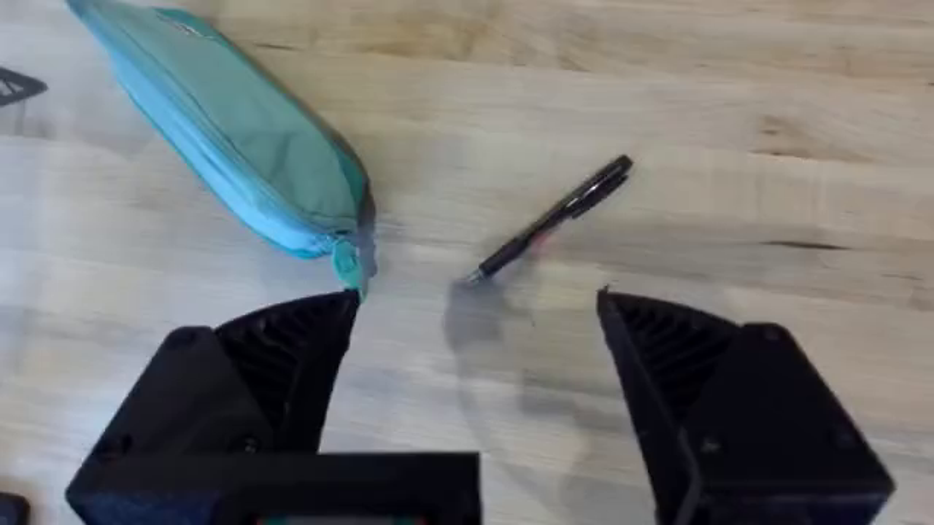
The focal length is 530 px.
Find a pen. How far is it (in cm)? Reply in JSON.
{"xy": [555, 219], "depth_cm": 37.2}
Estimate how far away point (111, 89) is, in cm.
42.4
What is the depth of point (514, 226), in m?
0.38
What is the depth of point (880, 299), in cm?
35.1
